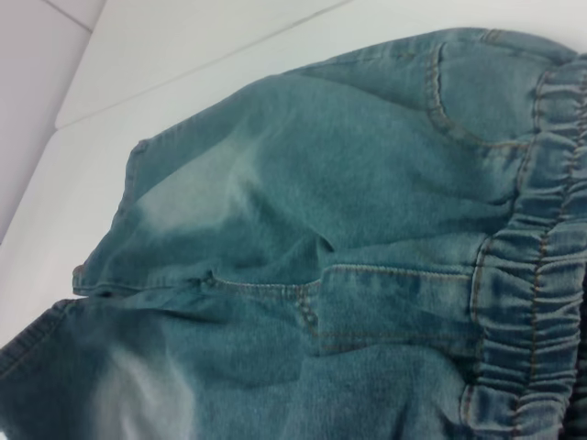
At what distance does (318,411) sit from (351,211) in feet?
0.361

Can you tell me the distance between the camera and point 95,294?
1.714 ft

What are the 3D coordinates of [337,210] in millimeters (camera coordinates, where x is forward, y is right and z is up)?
(326, 22, 7)

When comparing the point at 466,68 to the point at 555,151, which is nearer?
the point at 555,151

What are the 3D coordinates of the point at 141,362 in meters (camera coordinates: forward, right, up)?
(0.438, -0.123, -0.110)

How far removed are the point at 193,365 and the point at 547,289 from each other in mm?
246

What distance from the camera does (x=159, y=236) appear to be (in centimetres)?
48.4

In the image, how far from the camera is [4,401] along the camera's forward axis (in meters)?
0.468

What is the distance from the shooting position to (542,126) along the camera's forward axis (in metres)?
0.267

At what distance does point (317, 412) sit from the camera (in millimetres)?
274

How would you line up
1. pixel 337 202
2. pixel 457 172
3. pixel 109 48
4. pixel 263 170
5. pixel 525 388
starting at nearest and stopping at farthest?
1. pixel 525 388
2. pixel 457 172
3. pixel 337 202
4. pixel 263 170
5. pixel 109 48

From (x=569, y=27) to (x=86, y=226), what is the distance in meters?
0.535

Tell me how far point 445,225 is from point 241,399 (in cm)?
16.4

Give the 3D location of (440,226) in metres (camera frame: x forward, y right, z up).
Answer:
(0.274, 0.070, -0.002)

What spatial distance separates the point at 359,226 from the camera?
30.8 cm

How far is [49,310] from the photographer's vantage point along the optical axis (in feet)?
1.783

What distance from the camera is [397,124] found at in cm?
32.5

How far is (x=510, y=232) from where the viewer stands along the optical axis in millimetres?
251

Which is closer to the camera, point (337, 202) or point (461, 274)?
point (461, 274)

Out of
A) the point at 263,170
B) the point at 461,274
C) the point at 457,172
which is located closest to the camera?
the point at 461,274

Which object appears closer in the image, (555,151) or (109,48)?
(555,151)

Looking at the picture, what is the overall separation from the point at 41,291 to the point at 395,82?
504 millimetres

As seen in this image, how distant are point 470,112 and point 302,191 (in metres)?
0.111
